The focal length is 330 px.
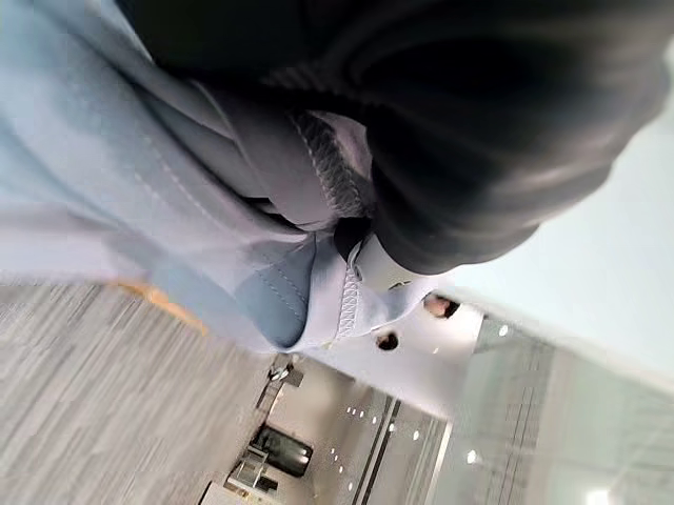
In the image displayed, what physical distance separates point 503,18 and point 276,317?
0.282ft

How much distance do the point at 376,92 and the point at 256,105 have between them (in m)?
0.03

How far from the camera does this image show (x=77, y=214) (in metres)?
0.08

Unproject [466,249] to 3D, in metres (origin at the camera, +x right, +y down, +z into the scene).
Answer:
(0.030, -0.005, 0.082)

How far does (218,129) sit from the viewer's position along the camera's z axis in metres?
0.08

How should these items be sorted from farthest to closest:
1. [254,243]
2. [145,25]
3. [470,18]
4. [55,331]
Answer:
[55,331] → [254,243] → [145,25] → [470,18]

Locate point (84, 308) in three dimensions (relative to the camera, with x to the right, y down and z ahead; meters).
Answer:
(-0.788, 0.114, 1.005)

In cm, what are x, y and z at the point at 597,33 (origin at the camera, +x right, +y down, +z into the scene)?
(3.3, -3.2, 4.3)

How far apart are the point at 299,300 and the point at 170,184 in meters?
0.05

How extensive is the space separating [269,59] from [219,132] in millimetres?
20

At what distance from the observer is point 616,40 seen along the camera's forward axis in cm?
4.4

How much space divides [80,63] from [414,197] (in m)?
0.08

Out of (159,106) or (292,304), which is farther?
(292,304)

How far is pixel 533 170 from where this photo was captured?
62mm

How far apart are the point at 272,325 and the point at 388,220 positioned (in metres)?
0.05

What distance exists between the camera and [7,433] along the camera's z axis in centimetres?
93.1

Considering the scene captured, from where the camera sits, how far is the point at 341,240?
4.05 inches

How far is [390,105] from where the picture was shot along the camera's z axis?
0.06 metres

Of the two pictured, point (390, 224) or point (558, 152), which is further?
point (390, 224)

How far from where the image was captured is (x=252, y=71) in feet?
0.23

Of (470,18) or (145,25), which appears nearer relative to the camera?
(470,18)

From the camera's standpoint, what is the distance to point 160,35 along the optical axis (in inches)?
2.67

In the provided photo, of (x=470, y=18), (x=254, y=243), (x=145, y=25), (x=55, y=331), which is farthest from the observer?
(x=55, y=331)
